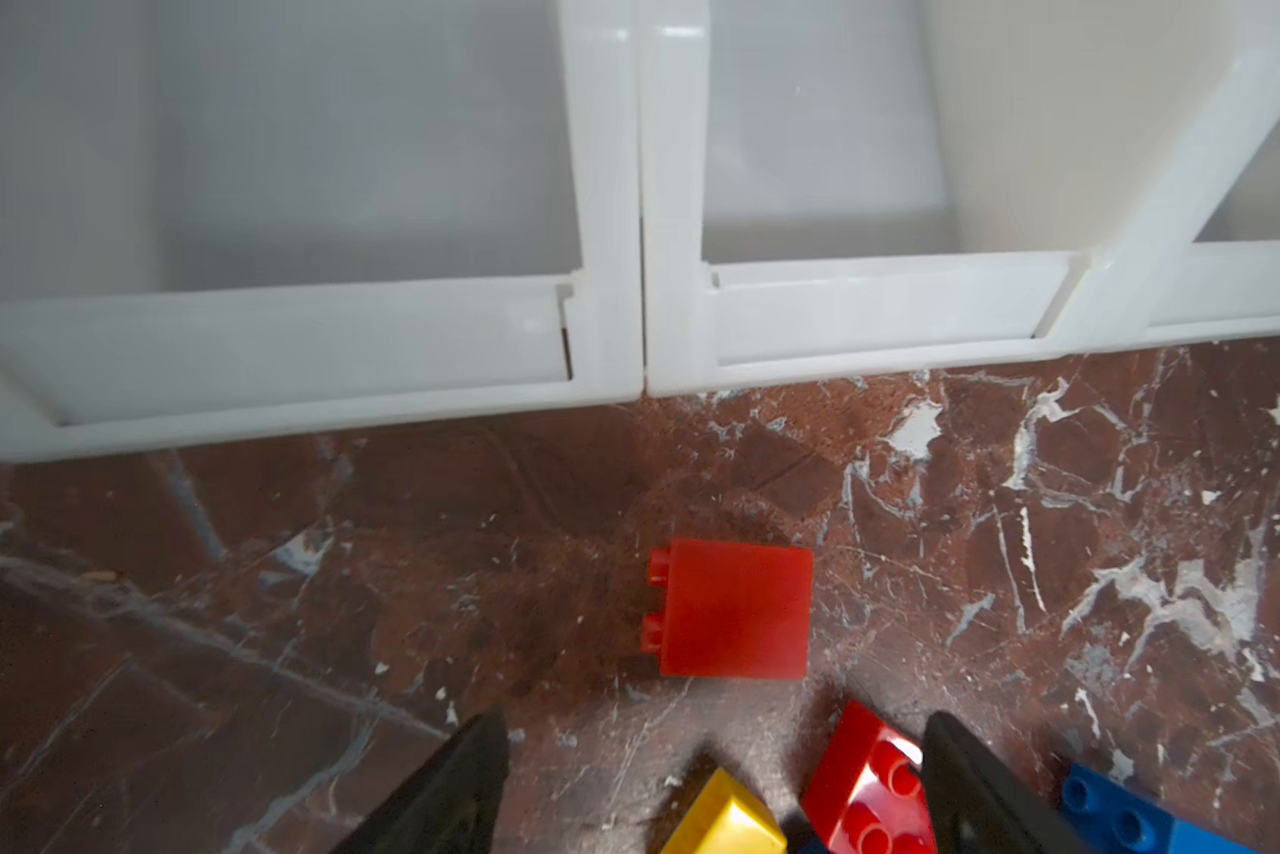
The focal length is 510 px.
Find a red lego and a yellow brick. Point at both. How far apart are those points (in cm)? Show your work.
Red lego: at (732, 629), depth ≈ 13.2 cm
Yellow brick: at (722, 853), depth ≈ 12.6 cm
Gap across the image ≈ 5.0 cm
Depth gap = 13.2 − 12.6 = 0.6 cm
Straight-line distance = √(gap across the image² + depth gap²) = √(5.0² + 0.6²) = 5.0 cm
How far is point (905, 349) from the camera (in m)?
0.127
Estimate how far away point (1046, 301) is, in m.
0.130
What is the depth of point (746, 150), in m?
0.155
